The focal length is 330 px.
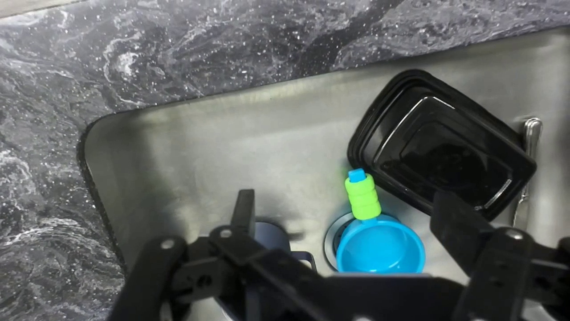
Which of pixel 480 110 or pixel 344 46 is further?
pixel 480 110

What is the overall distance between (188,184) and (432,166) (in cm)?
31.8

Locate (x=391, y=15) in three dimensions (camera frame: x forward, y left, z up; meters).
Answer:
(0.242, -0.079, 0.108)

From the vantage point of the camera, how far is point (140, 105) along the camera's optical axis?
26.5 centimetres

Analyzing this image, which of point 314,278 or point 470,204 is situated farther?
point 470,204

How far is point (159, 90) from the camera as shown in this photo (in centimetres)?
26.1

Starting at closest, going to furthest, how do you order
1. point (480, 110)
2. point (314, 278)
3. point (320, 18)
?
1. point (314, 278)
2. point (320, 18)
3. point (480, 110)

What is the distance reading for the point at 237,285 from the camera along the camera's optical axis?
0.370 ft

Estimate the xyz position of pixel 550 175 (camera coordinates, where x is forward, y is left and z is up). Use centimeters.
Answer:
(45.2, -36.6, -1.9)

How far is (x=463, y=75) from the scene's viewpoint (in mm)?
399

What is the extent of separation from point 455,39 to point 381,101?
14.5 cm

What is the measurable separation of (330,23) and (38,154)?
10.38 inches

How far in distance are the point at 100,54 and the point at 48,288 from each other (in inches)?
9.16

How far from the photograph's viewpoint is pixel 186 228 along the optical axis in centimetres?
47.3

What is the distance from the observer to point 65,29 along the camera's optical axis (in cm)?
24.7

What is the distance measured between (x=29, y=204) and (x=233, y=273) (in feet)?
0.91

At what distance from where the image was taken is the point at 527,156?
1.279 ft

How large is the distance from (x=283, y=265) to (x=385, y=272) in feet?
1.49

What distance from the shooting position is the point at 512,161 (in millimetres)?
393

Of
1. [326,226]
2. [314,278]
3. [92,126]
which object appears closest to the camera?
[314,278]

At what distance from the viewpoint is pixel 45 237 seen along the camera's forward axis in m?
0.30

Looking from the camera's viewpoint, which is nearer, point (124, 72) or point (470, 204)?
point (124, 72)

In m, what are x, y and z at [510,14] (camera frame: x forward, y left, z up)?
(0.248, -0.171, 0.112)
